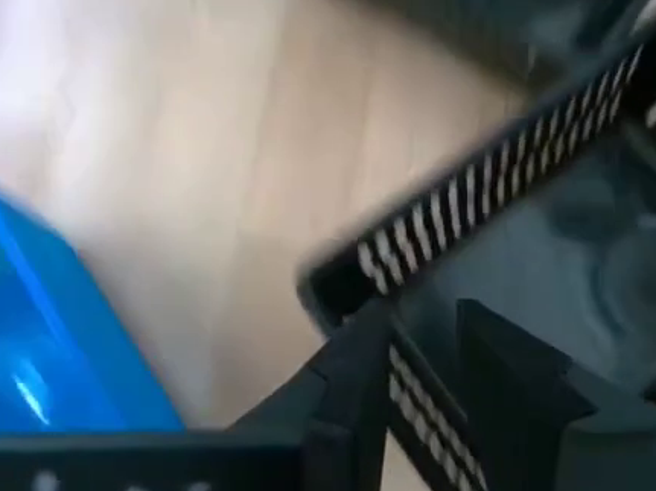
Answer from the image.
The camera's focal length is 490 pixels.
Operator: What's the spatial distance between the point at (186, 120) and the point at (162, 303)? Measure in inches. A rough figure will do.
Robot: Approx. 3in.
Operator: camera to the point at (652, 99) distance pls
Measure in inches. A rough figure will do.
Robot: Approx. 7in.
Operator: Which is further into the scene, the point at (624, 186) or the point at (186, 120)?
Robot: The point at (186, 120).
Operator: If you measured straight from the point at (239, 353) to the point at (652, 99) with a ruler, what would you get? Measure in inches. A rough figure will do.
Robot: Approx. 8in.
Operator: Length of the straight line joining the point at (359, 35) and the point at (624, 186)? Measure in inches. A rough figure will do.
Robot: Approx. 5in.
